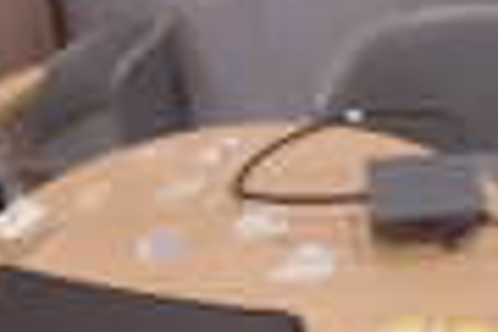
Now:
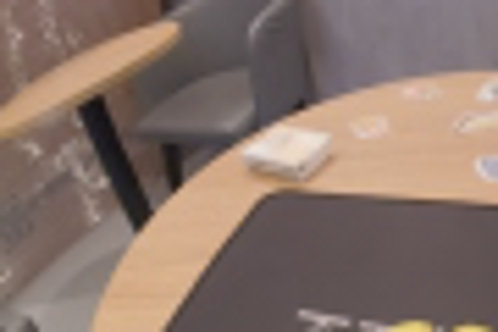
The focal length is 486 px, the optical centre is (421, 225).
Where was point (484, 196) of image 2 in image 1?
[129, 279]
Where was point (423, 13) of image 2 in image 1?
[289, 50]
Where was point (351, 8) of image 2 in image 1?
[222, 45]
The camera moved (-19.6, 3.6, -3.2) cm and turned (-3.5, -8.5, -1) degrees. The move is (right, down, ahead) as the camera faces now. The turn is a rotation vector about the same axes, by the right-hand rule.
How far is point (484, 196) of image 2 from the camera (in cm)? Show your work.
Same point in image 1: (129, 279)
Lens distortion: too large to triangulate
Depth ~ 33.9 cm
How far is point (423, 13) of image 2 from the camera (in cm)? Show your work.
Same point in image 1: (289, 50)
Lens distortion: too large to triangulate
Depth ~ 142.7 cm
